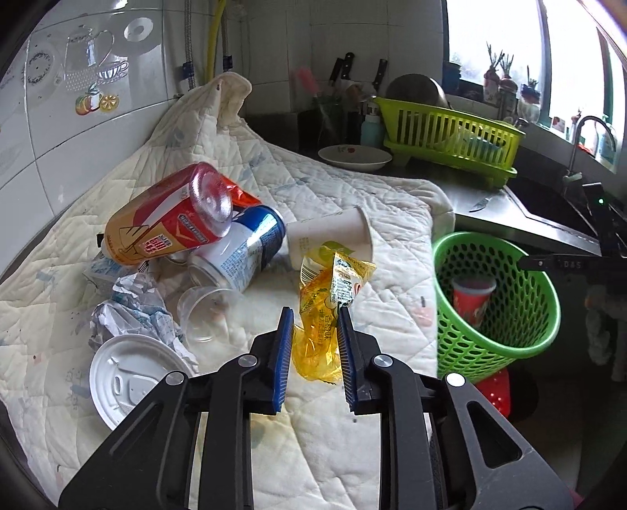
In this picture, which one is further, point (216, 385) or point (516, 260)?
point (516, 260)

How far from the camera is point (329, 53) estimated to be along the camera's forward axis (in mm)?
661

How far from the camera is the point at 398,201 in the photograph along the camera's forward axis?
0.392 m

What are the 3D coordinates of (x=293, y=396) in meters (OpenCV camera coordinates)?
(-0.017, 0.111, 0.165)

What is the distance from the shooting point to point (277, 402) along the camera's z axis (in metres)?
0.064

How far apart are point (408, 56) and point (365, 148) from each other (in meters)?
0.440

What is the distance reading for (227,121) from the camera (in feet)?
1.418

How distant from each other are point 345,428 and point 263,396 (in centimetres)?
12.1

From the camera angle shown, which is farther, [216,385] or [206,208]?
[206,208]

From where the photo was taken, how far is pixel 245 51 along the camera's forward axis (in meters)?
0.536

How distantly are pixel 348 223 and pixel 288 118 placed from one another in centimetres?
56.8

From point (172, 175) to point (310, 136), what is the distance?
25.05 inches

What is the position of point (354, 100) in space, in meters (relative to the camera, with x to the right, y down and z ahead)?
(0.131, -0.518, 0.696)

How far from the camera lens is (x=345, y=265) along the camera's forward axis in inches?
5.81

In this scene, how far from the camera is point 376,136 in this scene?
63.1 cm

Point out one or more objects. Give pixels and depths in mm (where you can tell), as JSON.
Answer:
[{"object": "blue can", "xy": [247, 247], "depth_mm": 225}, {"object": "paper cup", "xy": [333, 235], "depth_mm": 239}, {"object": "basket", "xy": [541, 314]}, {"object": "red bottle", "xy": [169, 224], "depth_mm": 171}, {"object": "quilted cloth", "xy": [345, 196], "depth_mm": 418}, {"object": "white lid", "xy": [129, 381], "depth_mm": 129}]

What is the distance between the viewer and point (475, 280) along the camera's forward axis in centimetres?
40.4

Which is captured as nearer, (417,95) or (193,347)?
(193,347)
